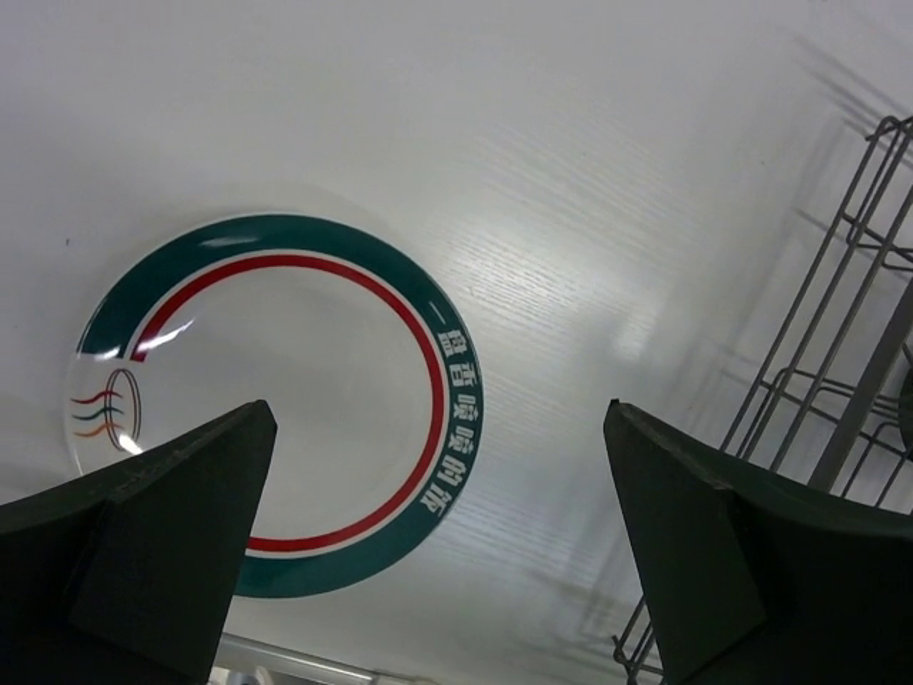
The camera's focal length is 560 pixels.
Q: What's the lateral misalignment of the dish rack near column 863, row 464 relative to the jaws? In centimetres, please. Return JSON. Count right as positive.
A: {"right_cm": 28.3}
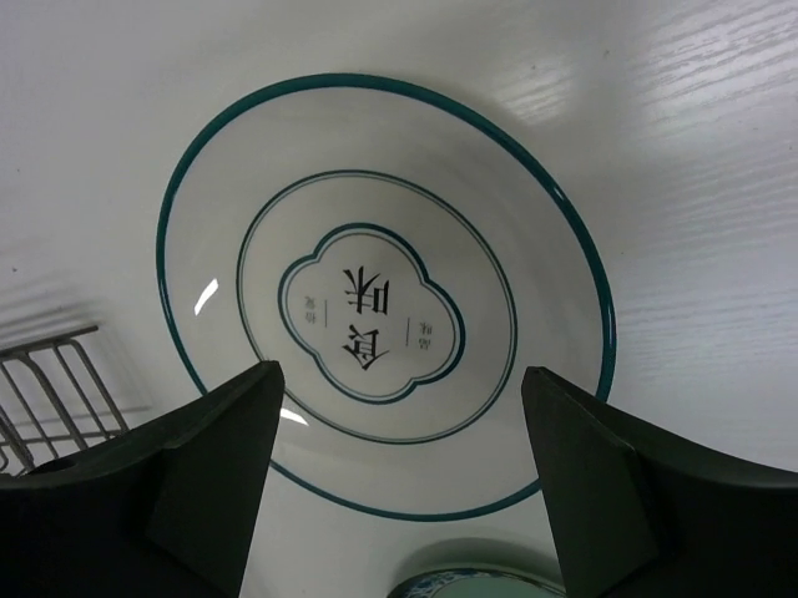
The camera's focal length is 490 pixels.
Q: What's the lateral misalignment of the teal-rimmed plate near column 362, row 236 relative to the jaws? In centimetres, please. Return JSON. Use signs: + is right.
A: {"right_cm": -1.6}
